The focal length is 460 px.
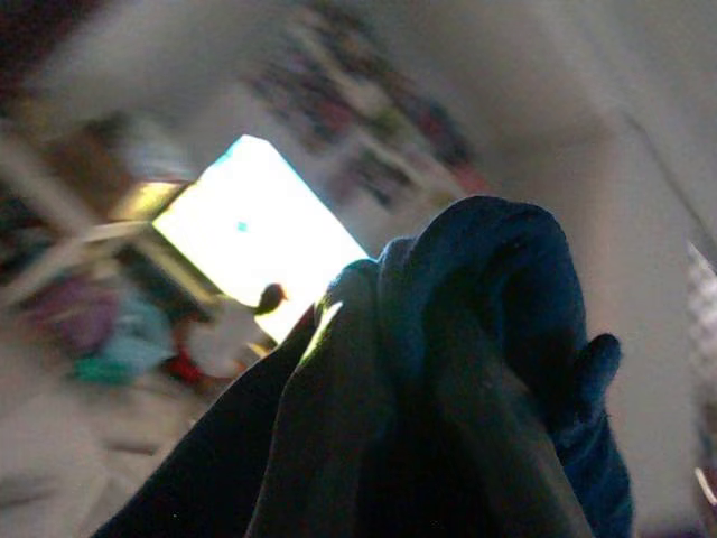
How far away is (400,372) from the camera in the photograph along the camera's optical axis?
6.6 cm

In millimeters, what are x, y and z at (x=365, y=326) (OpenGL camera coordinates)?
(0, -9, -71)

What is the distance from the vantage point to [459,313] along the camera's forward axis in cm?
7.5

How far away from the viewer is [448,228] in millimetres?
81

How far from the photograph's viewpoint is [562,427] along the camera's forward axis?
0.087 m

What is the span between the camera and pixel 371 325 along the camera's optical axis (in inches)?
2.80

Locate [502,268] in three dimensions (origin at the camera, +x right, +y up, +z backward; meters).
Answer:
(0.027, 0.000, -0.087)

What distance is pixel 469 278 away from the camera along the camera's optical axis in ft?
0.275

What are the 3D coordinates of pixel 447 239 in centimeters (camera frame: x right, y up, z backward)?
(1.5, 0.6, -8.0)

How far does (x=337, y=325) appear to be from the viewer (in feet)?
0.228

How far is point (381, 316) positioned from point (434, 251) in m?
0.015

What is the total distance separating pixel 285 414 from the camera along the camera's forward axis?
0.063m

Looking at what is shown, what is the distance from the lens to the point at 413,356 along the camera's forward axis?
67 millimetres
